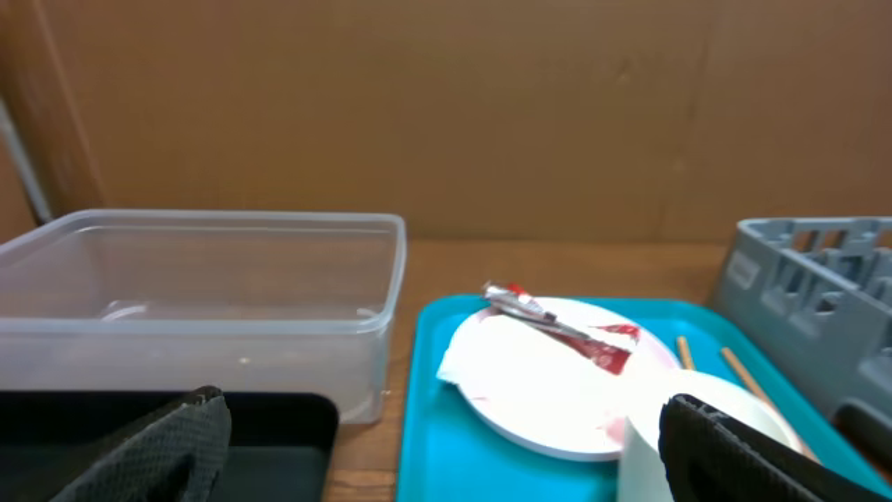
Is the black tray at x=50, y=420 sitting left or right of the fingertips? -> left
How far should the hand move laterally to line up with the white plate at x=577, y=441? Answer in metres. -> right 0.091
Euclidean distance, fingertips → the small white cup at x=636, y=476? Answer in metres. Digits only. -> 0.179
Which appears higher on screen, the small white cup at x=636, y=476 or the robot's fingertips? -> the robot's fingertips
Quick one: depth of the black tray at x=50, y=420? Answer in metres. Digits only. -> 0.292
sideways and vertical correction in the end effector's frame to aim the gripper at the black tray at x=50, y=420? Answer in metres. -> left 0.258; down 0.154
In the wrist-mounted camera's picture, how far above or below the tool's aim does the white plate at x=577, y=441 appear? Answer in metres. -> down 0.185
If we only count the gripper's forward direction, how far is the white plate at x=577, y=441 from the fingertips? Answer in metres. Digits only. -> 0.155
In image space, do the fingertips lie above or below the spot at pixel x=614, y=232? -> below
